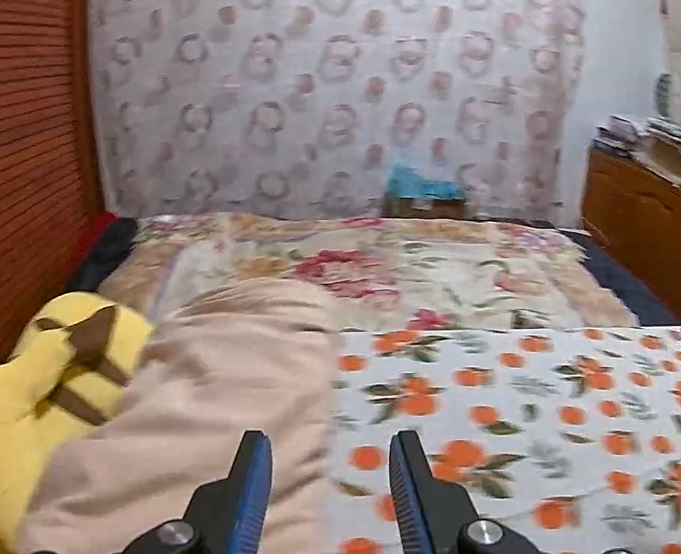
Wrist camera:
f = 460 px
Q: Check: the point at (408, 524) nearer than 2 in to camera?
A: no
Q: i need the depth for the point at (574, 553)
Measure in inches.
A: 7.8 in
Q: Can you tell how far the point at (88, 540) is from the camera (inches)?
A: 6.8 in
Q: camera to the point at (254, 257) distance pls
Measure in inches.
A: 48.8 in
